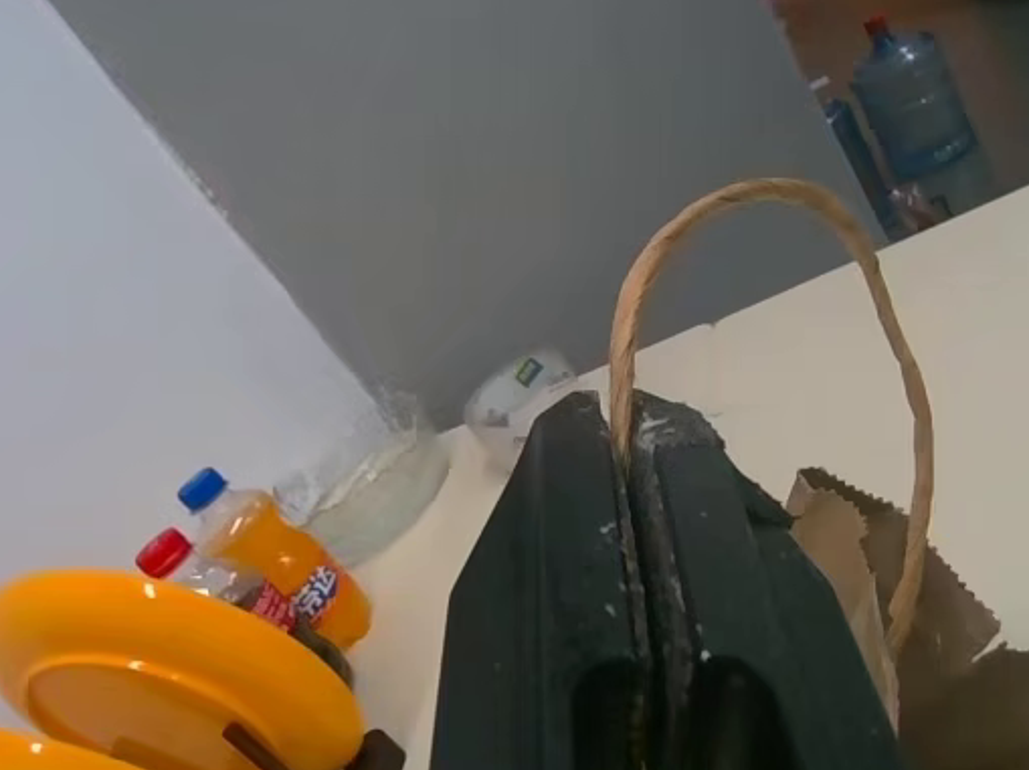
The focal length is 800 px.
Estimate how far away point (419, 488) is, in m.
0.663
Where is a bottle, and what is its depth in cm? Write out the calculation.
Pixel: (247, 532)
Edges: (182, 486), (368, 615)
Apparent span = √((368 - 182)² + (615 - 486)²) = 226 px
Real span ≈ 15.6 cm
Distance = focal length · real span / apparent span = 800 · 15.6 / 226 = 55.2 cm
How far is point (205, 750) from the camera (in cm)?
38.6
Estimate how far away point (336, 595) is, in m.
0.538
